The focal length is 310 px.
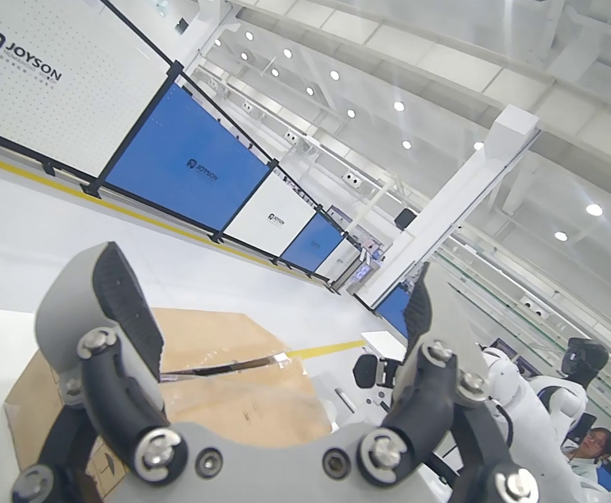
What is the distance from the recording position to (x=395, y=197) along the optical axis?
703.9cm

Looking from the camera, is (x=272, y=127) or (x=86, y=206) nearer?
(x=86, y=206)

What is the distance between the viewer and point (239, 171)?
9.557 ft

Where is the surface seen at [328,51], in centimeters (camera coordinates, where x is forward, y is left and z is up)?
(632.9, -48.1, 420.8)

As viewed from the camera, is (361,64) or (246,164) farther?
(361,64)

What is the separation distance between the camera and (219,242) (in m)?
3.35

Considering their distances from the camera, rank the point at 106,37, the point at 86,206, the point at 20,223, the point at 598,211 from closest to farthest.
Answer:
the point at 20,223
the point at 106,37
the point at 86,206
the point at 598,211

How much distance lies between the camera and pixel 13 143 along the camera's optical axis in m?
1.59

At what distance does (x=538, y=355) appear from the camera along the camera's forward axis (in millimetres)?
6422

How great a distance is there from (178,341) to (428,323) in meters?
0.32

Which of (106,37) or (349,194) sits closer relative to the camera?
(106,37)

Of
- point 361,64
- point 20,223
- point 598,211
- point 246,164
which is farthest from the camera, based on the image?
point 361,64

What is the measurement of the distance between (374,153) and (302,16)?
10.415ft

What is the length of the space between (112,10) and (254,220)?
7.495 ft

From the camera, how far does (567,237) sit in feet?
19.36

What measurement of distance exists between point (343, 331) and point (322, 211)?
163.1cm

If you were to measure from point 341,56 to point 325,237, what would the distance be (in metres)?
4.18

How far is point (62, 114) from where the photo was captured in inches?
65.87

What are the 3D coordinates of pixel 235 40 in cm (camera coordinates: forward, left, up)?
(707.8, 169.9, 516.3)

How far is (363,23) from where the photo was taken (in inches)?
219.37

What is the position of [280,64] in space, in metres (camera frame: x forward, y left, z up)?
(6.949, 0.584, 4.384)

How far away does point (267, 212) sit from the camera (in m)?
3.57

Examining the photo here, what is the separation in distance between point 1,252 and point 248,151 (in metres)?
2.10
